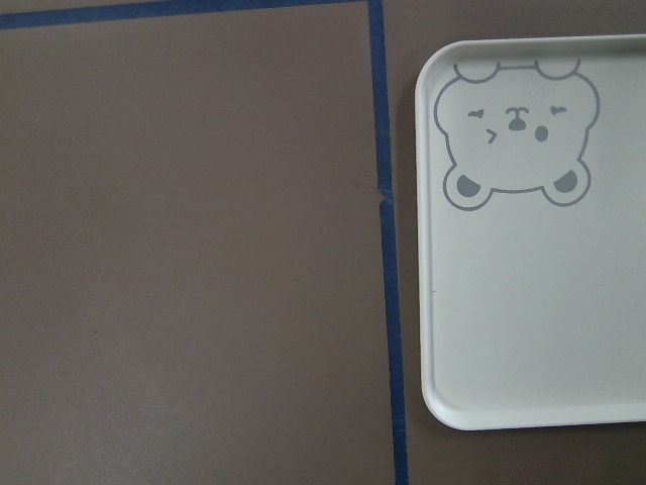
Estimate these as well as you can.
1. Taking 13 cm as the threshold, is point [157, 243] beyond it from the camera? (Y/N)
Y
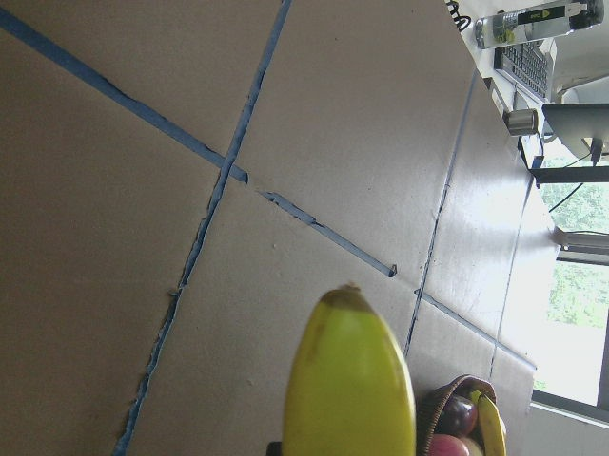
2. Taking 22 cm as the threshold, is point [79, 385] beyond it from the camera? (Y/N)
Y
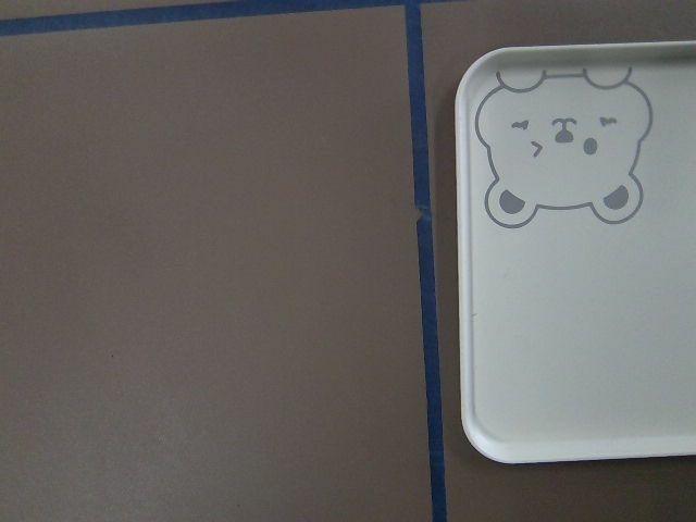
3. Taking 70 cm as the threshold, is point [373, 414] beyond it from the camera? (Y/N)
N
